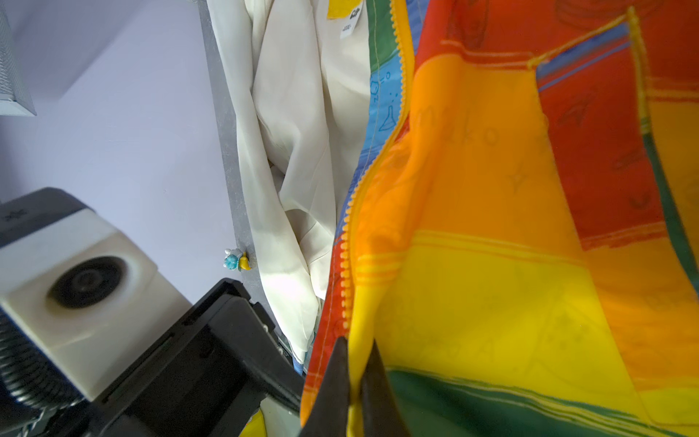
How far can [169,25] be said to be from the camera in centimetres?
54.3

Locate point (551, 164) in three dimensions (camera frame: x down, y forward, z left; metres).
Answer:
(-0.017, 0.094, -0.076)

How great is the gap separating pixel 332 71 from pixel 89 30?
615mm

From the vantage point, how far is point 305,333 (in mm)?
329

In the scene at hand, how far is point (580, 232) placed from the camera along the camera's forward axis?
9.6 cm

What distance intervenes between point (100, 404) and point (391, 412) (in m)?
0.137

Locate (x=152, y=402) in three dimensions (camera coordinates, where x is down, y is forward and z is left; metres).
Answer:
(0.082, 0.112, 0.091)

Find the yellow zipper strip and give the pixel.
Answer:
(377,159)

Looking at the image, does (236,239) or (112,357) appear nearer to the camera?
(112,357)

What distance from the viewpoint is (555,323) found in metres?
0.101

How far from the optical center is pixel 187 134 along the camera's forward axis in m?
0.596

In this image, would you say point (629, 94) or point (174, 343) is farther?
point (174, 343)

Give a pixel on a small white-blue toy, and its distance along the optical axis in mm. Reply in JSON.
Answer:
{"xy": [235, 261], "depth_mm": 572}

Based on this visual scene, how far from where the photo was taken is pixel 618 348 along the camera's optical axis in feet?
0.311

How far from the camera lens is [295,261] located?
0.298m

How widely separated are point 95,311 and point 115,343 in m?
0.030

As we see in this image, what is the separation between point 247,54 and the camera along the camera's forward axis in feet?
0.750

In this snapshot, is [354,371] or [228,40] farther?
[228,40]

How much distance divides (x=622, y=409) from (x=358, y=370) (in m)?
0.110
